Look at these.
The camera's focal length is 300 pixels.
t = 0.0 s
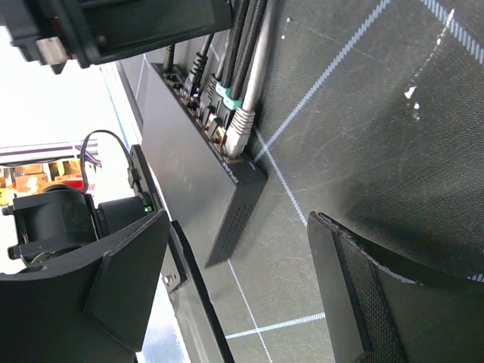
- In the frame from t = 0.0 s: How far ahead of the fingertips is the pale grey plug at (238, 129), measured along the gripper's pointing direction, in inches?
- approximately 2.6 inches
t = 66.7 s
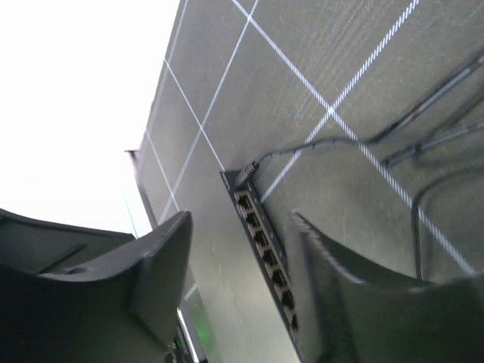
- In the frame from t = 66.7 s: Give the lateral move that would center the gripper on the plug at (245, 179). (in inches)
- right 0.2 inches
